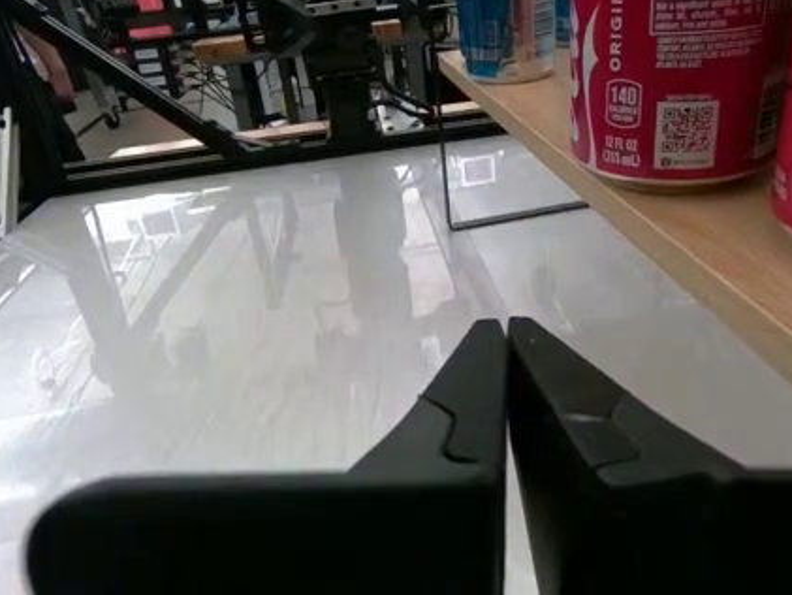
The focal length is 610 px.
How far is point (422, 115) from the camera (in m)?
0.762
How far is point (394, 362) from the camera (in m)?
0.381
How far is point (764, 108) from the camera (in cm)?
18.7
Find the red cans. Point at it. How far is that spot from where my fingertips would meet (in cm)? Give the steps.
Where the fingertips would meet: pixel (504, 360), depth: about 10.9 cm
Red cans: pixel (683, 31), depth: about 17.4 cm
Ahead = object depth - fingertip depth = 17.4 - 10.9 = 6.5 cm
Right of the fingertips: about 5.8 cm
Down from the fingertips: about -8.3 cm
Distance = sqrt(ahead^2 + right^2 + down^2) = sqrt(6.5^2 + 5.8^2 + (-8.3)^2) = 12.0 cm
